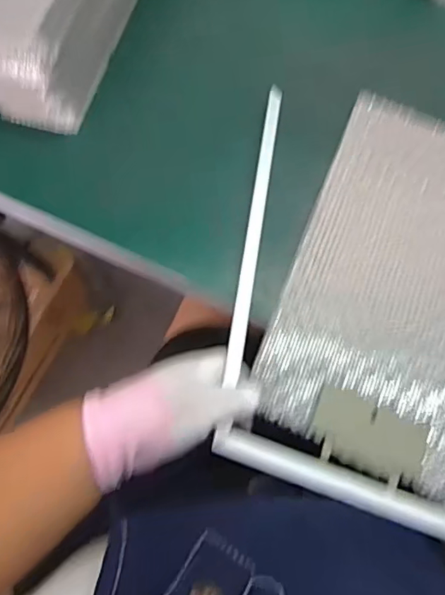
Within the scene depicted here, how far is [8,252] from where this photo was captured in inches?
33.40

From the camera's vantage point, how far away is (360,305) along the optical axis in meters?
0.467

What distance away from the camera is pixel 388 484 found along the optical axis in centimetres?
41.4

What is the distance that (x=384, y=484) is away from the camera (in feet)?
1.358

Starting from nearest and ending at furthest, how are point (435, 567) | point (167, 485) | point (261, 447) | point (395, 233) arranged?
1. point (435, 567)
2. point (261, 447)
3. point (395, 233)
4. point (167, 485)

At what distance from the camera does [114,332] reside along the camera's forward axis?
3.883 ft

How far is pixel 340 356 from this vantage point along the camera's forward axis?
0.454 m

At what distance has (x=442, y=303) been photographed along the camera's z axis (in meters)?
0.461

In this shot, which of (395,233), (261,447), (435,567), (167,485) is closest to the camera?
(435,567)

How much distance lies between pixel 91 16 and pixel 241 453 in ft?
1.378

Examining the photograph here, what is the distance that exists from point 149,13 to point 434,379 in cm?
49.2

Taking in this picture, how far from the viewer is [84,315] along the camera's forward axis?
1149 millimetres

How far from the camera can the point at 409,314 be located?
464 mm

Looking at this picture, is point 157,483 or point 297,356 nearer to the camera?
point 297,356

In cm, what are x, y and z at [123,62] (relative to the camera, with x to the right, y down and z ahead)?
(-11.0, -25.8, 51.7)

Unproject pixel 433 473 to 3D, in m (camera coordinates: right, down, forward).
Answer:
(0.159, 0.127, 0.422)

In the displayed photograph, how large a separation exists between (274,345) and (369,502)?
128 mm

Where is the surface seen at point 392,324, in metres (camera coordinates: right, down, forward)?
(0.150, 0.020, 0.464)

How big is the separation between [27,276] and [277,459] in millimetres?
709

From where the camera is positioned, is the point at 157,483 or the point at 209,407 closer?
the point at 209,407

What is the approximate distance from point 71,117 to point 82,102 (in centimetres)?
2.1

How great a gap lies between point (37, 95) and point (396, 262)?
0.366m

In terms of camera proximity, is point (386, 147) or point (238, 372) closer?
point (238, 372)
